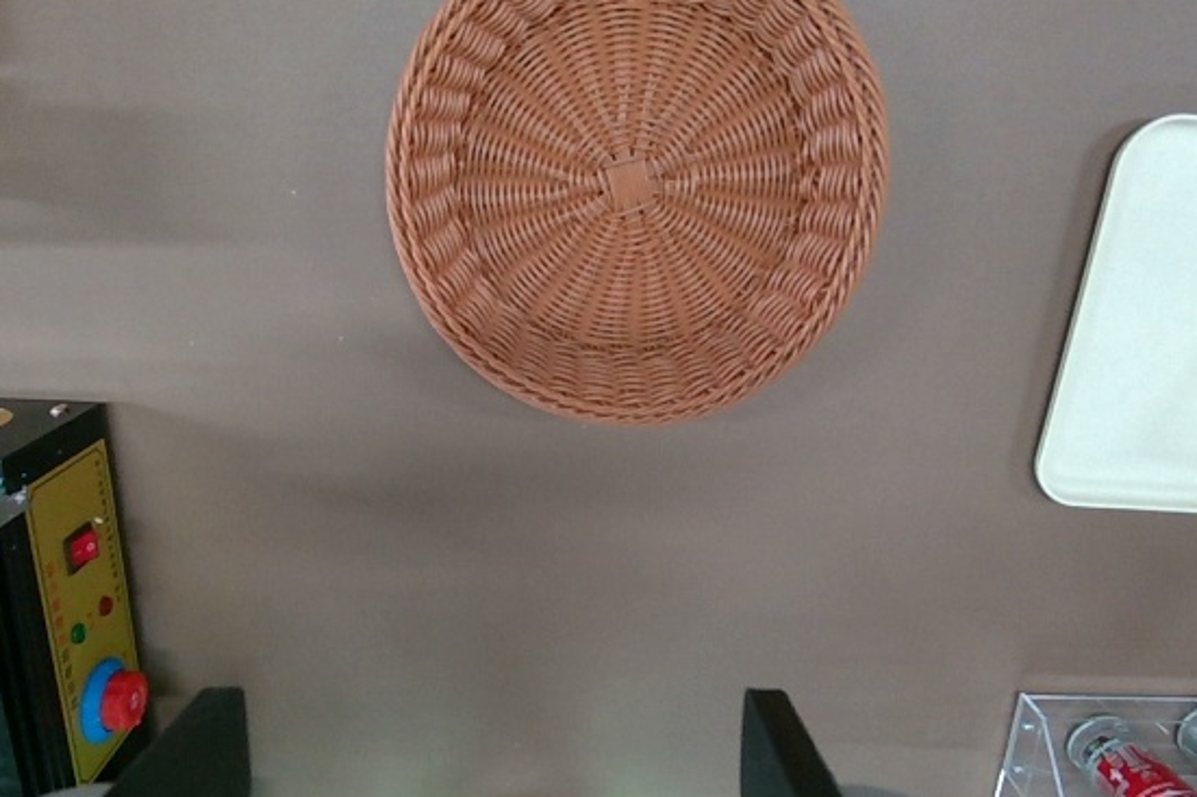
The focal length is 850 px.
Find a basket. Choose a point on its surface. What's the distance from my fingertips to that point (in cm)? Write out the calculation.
Where the fingertips would meet: pixel (501, 702), depth ~ 16.3 cm
Basket: pixel (637, 161), depth ~ 53.1 cm
Ahead = object depth - fingertip depth = 53.1 - 16.3 = 36.8 cm
Right of the fingertips ~ 5.8 cm
Down from the fingertips ~ -22.3 cm
Straight-line distance = sqrt(ahead**2 + right**2 + down**2) = sqrt(36.8**2 + 5.8**2 + (-22.3)**2) = 43.4 cm
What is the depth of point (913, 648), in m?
0.653
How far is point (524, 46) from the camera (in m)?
0.509
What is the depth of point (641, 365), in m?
0.561
